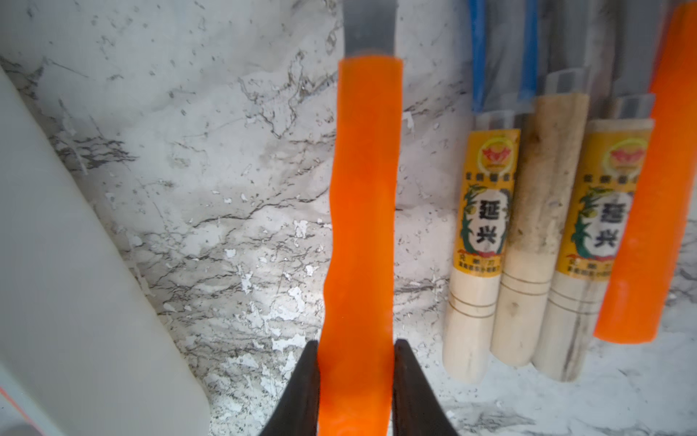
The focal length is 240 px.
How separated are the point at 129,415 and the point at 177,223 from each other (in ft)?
0.32

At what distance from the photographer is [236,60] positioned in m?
0.12

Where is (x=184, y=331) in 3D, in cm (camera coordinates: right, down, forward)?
(-11.8, 7.7, 17.4)

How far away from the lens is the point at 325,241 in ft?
0.47

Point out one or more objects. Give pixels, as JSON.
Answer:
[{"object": "orange-handled sickle", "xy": [361, 207]}]

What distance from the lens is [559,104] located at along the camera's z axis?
9.9 centimetres

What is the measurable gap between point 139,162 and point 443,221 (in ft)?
0.57

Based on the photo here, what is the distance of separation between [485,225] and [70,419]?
0.20 m

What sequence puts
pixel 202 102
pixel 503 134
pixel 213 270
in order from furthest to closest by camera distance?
pixel 213 270, pixel 202 102, pixel 503 134

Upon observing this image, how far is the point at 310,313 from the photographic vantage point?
0.527 ft

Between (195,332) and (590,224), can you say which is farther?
(195,332)

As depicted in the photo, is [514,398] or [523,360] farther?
[514,398]

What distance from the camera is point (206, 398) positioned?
188mm

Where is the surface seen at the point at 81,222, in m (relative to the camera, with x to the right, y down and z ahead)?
(-0.148, 0.003, 0.134)

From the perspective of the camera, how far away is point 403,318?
157mm

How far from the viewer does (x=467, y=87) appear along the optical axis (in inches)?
4.53

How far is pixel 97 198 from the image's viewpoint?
0.483 ft
